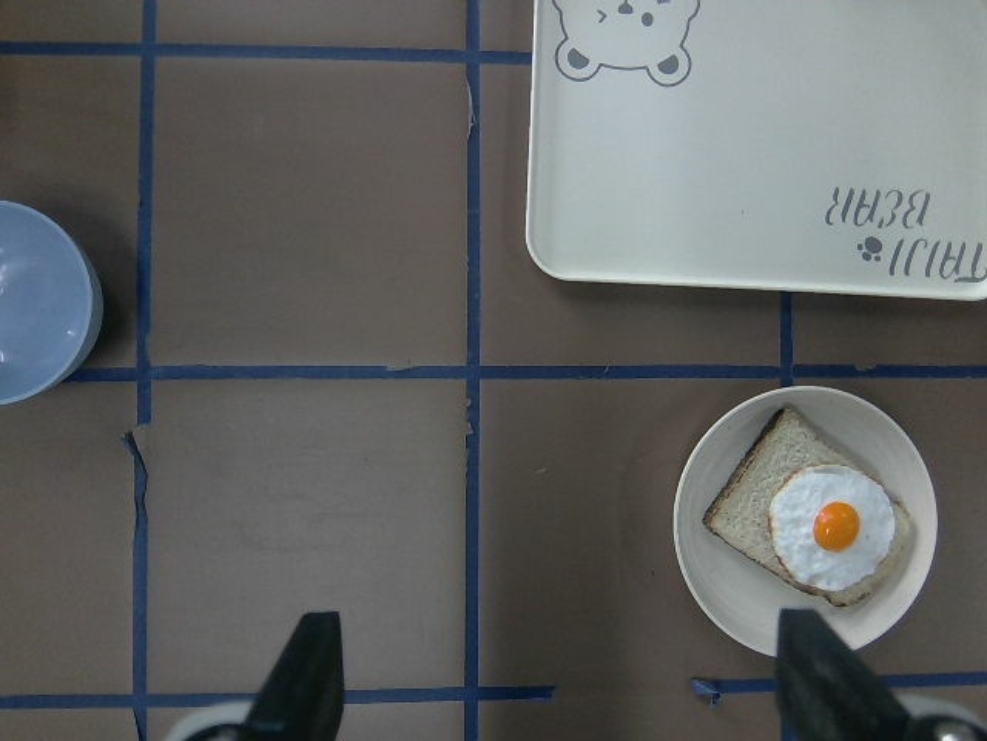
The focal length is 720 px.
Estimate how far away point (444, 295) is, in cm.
53.4
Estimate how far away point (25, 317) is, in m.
0.51
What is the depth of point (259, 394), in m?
0.53
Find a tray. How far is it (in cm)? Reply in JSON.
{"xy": [787, 145], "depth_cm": 54.9}
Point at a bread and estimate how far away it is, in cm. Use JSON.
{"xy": [787, 446], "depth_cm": 52.5}
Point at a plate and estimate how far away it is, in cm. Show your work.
Location: (742, 598)
Endpoints: (675, 529), (935, 509)
Span in the image = √((935 - 675)² + (529 - 509)²) = 261 px
Physical span ≈ 19.4 cm
Depth = focal length × physical span / span in the image = 720 × 19.4 / 261 = 53.5 cm
